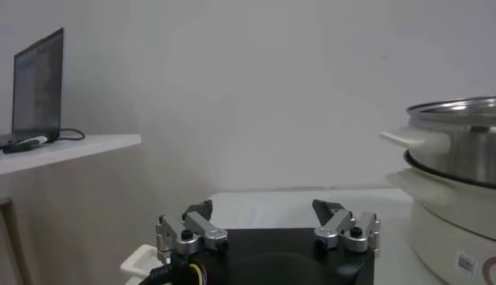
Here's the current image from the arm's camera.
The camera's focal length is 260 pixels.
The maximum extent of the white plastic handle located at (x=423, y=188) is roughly 0.083 m.
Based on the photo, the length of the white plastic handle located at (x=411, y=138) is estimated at 0.075 m.
